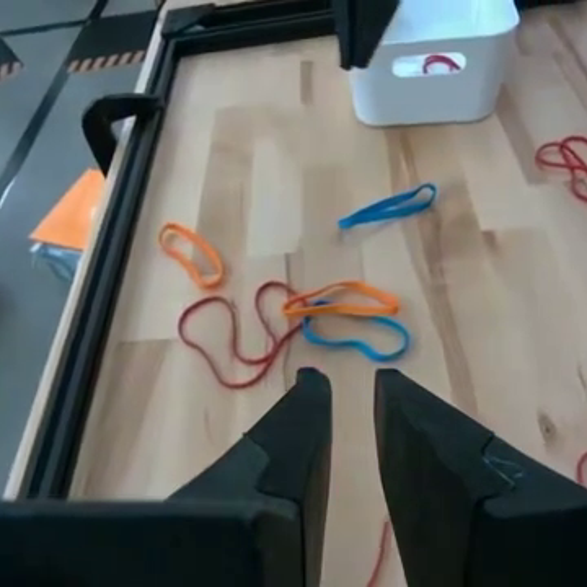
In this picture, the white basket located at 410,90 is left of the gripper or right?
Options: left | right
right
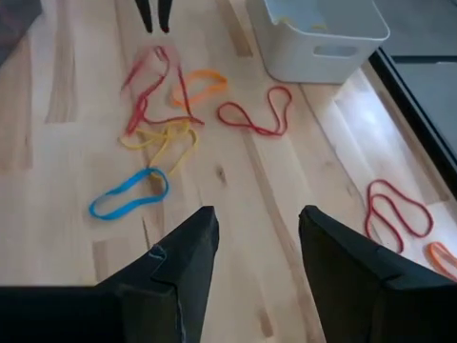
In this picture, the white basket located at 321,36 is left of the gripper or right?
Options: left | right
right
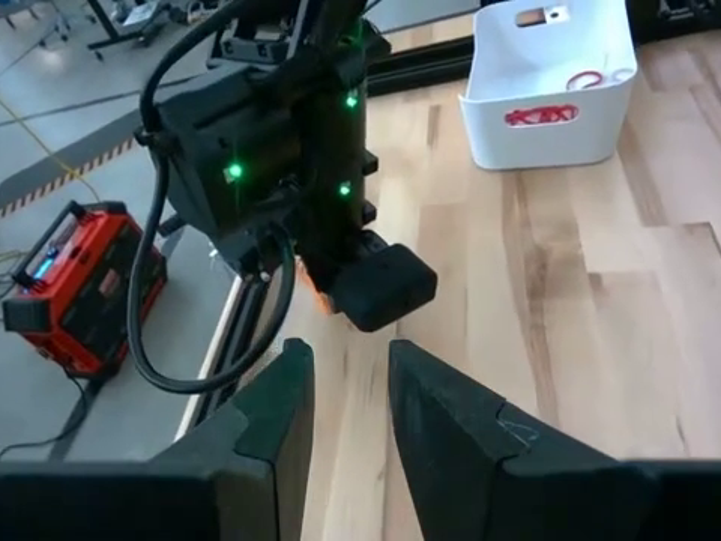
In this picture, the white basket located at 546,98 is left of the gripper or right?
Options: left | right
right
